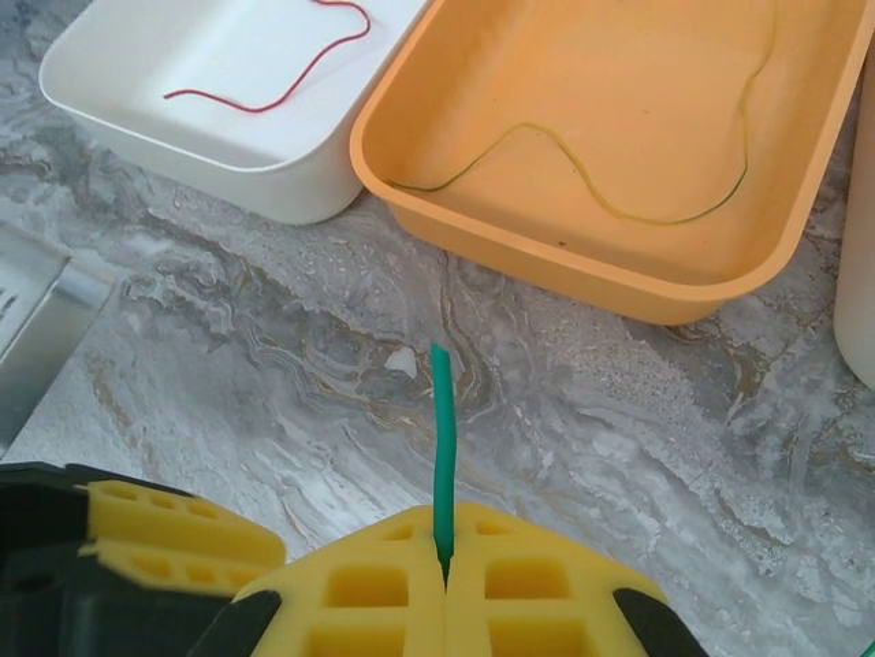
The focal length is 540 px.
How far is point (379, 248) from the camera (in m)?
0.369
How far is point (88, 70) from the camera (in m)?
0.410
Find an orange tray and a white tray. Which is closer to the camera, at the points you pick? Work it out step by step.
Orange tray: at (636, 81), depth ≈ 38.5 cm
White tray: at (238, 48), depth ≈ 47.2 cm
Comparison: 38.5 < 47.2
Answer: orange tray
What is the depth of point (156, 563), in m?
0.123
